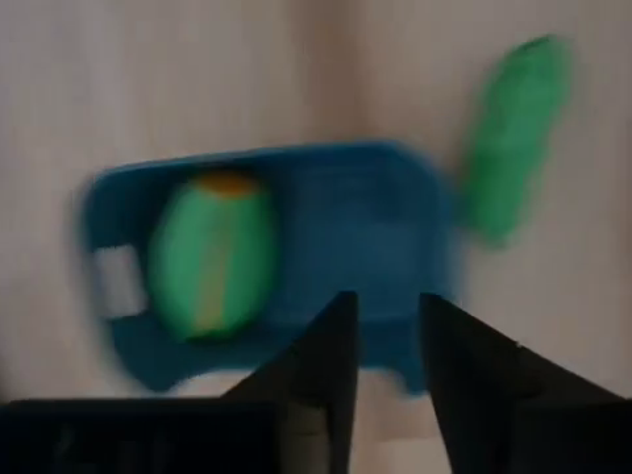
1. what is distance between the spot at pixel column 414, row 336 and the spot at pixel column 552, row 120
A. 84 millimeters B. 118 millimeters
B
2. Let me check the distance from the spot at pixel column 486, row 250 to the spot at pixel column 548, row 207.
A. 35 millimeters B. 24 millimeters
A
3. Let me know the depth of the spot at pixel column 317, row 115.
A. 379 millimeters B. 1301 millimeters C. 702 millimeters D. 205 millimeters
D
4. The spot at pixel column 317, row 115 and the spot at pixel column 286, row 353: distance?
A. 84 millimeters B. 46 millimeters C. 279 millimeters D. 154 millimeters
D
